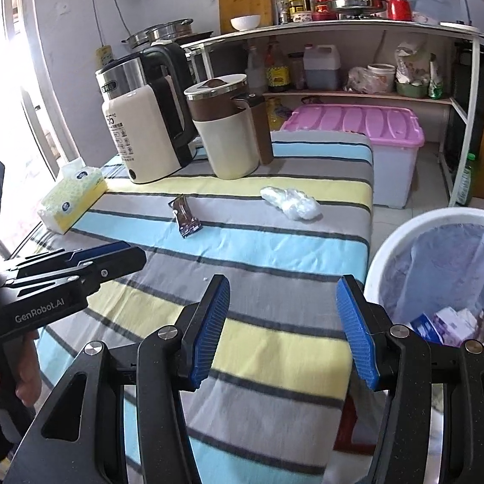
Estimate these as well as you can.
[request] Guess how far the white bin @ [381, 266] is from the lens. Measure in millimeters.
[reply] 212
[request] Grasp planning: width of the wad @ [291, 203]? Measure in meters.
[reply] 0.030
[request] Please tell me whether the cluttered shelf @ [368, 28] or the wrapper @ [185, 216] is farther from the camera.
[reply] cluttered shelf
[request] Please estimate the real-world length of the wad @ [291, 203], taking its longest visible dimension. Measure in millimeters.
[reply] 72
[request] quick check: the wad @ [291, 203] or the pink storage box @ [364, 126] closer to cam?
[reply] wad
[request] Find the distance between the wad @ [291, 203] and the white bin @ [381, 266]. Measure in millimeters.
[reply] 113
